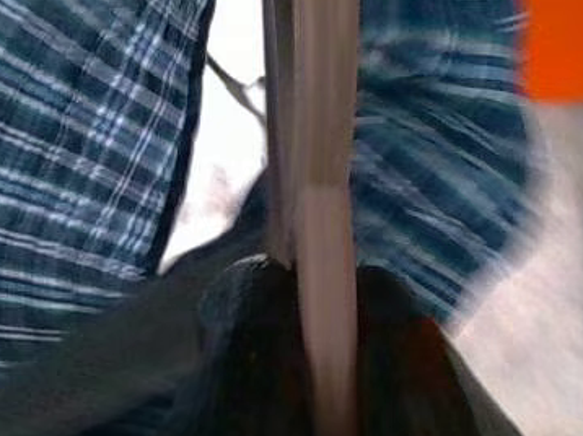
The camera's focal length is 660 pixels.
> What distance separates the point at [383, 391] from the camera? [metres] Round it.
about 0.06 m
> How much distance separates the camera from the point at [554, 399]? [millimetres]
about 702 mm
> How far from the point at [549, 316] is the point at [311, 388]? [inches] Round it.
about 29 in
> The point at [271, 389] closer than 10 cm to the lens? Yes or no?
yes
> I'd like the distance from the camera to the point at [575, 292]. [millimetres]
about 740 mm
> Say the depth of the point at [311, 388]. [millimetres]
about 64 mm
